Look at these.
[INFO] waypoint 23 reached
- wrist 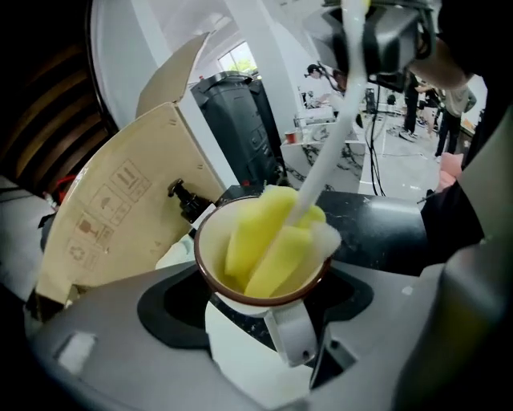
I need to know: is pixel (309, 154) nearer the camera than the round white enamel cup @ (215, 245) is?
no
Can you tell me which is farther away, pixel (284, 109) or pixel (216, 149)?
pixel (284, 109)
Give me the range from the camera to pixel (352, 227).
~6.6 in
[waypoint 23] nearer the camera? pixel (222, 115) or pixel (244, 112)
pixel (222, 115)
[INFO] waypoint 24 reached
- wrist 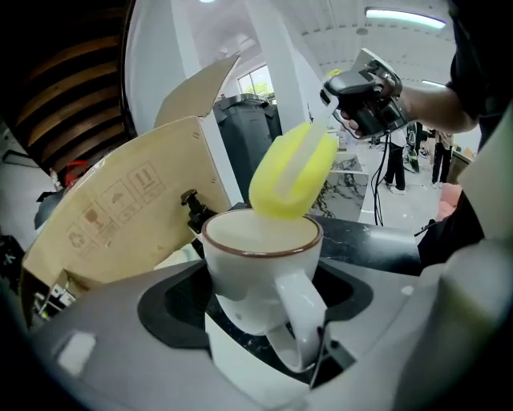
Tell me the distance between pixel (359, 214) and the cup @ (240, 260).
~31.0 in
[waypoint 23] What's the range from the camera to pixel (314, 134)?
~33.1 in
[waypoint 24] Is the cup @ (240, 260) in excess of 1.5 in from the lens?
yes
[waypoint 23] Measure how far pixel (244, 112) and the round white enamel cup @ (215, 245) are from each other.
~35.4 in
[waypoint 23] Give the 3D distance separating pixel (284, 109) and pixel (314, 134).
~13.6 in
